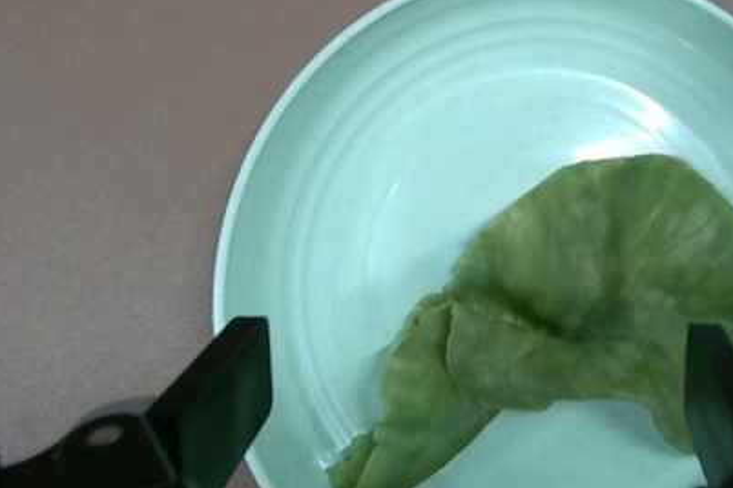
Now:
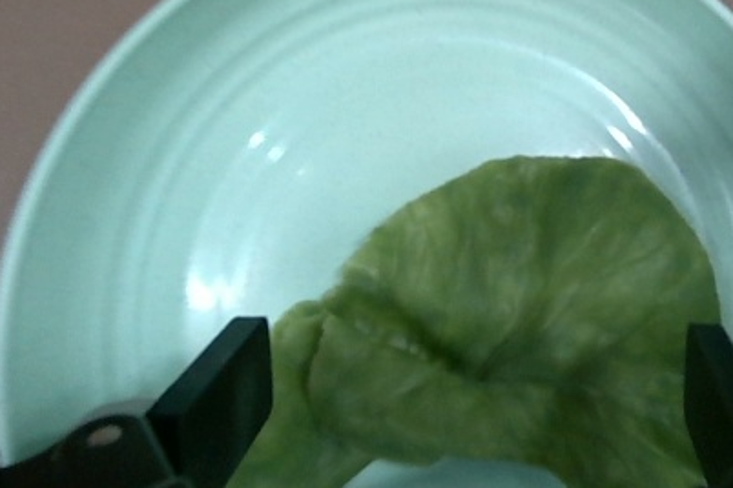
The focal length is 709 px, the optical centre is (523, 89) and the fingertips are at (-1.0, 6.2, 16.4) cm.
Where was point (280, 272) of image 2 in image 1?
[409, 271]
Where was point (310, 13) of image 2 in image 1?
[405, 64]
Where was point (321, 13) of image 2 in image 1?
[414, 64]
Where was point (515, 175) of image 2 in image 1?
[583, 177]
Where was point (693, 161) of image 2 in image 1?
[727, 148]
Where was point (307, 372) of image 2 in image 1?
[444, 347]
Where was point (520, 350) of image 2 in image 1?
[605, 315]
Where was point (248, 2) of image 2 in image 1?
[358, 64]
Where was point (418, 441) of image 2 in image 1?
[537, 391]
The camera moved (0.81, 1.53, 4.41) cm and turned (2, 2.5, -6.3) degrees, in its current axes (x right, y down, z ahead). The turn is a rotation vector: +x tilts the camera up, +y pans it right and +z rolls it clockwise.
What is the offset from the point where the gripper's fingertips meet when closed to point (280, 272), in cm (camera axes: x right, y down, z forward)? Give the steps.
Same point in image 1: (409, 271)
Lens distortion: small
Without the rotation = (409, 271) rotated by (-2, -2.5, 6.3) degrees = (355, 284)
Parallax in x = 355 − 280 = 75 px
Pixels from centre = 355 − 523 = -168 px
Depth = (focal length × move right − pixels from centre × move ahead) / parallax = (709 × 0.81 − (-168) × 4.41) / 75 = (574.29 − (-740.88)) / 75 = 1315.17 / 75 = 17.5 cm
Right of the camera = (x − centre x) × depth / focal length = (280 − 523) × 17.5 / 709 = -6.0 cm
Down from the camera = (y − centre y) × depth / focal length = (272 − 89) × 17.5 / 709 = 4.5 cm
From the fingertips = (right, down, depth) − fingertips = (-6.0, 4.5, 17.5) − (-1.0, 6.2, 16.4) = (-5.0, -1.7, 1.1) cm
If I closed now, would that point be between the fingertips? no
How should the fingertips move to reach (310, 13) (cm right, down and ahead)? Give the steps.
Same point in image 1: (405, 64)
Lens distortion: small
Without the rotation = (405, 64) rotated by (-2, -2.5, 6.3) degrees = (375, 74)
Parallax in x = 375 − 310 = 65 px
Pixels from centre = 375 − 523 = -148 px
Depth = (focal length × move right − pixels from centre × move ahead) / parallax = (709 × 0.81 − (-148) × 4.41) / 65 = (574.29 − (-652.68)) / 65 = 1226.97 / 65 = 18.9 cm
Right of the camera = (x − centre x) × depth / focal length = (310 − 523) × 18.9 / 709 = -5.7 cm
Down from the camera = (y − centre y) × depth / focal length = (13 − 89) × 18.9 / 709 = -2.0 cm
From the fingertips = (right, down, depth) − fingertips = (-5.7, -2.0, 18.9) − (-1.0, 6.2, 16.4) = (-4.7, -8.2, 2.5) cm
If I closed now, would that point be between the fingertips? no
